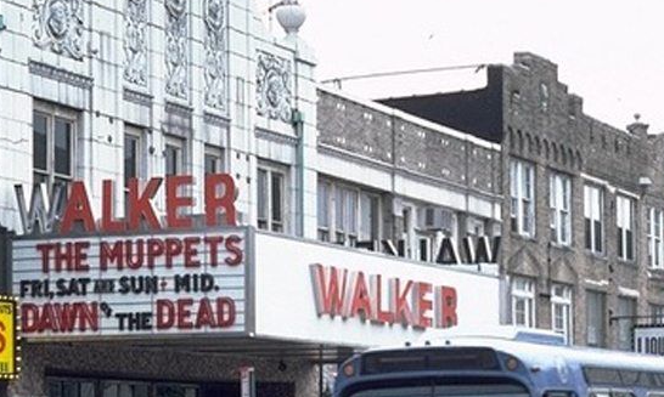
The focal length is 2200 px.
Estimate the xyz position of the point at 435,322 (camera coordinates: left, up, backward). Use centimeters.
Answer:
(-179, -214, -3790)

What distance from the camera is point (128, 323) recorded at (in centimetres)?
3188

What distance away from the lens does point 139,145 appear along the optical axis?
3606cm

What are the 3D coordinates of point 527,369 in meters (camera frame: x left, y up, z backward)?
(-2.06, -1.81, -23.22)

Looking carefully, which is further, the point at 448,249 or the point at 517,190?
the point at 517,190

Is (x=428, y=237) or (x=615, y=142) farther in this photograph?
(x=615, y=142)

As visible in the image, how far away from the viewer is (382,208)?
149 feet

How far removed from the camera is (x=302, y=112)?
4067 centimetres

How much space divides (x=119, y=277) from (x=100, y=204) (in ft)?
9.95

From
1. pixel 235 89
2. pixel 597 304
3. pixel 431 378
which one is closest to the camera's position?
pixel 431 378

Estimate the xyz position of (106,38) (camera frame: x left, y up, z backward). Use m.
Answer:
(3.56, 2.53, -34.98)

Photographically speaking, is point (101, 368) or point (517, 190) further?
point (517, 190)

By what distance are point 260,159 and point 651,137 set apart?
74.0 feet

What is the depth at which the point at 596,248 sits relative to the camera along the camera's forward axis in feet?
183

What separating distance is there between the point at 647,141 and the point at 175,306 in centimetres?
3001

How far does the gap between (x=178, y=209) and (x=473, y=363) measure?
32.4 ft

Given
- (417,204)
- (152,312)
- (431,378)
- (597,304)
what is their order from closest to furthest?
(431,378) → (152,312) → (417,204) → (597,304)

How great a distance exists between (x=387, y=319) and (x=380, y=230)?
8858 mm

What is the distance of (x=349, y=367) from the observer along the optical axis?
23.9m

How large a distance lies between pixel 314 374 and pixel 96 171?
8023mm

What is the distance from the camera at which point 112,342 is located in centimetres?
3358

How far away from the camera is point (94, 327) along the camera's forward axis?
31998 millimetres

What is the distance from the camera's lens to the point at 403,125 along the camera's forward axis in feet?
150
